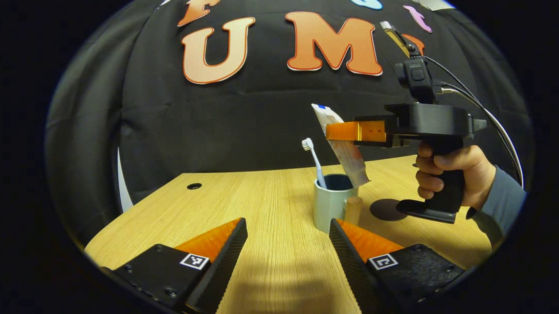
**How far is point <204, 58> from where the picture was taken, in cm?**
47

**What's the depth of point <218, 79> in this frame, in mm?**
508

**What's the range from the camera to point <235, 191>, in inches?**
20

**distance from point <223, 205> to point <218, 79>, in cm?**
49

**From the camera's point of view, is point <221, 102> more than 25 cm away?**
yes

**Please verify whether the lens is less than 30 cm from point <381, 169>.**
no

